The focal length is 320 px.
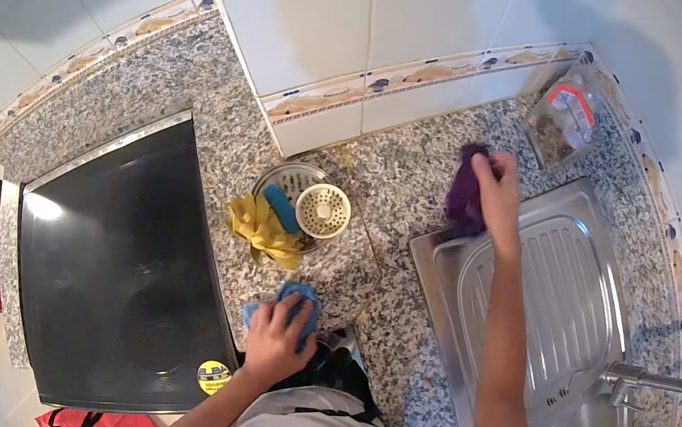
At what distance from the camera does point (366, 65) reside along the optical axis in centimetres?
37.3

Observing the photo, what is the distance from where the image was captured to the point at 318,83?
0.382m

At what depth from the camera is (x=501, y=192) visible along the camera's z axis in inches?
14.58

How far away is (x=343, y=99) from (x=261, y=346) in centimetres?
36.5

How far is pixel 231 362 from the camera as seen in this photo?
1.586 ft

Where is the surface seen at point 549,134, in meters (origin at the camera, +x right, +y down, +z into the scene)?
(0.397, -0.143, 0.492)

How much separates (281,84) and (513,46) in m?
0.374

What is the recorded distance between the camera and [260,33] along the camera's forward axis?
277mm

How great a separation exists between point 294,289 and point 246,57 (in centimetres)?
33.1

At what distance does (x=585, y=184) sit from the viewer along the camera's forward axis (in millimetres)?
531

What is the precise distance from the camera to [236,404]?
1.199 feet

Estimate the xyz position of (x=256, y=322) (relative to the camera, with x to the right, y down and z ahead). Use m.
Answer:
(-0.120, 0.159, 0.429)

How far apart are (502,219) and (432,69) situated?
0.235m

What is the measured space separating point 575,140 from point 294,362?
1.963ft

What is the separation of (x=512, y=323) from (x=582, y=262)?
31.0cm

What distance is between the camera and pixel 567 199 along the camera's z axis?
528 mm

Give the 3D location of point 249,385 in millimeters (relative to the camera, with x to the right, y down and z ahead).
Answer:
(-124, 240, 381)

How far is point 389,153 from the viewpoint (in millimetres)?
549
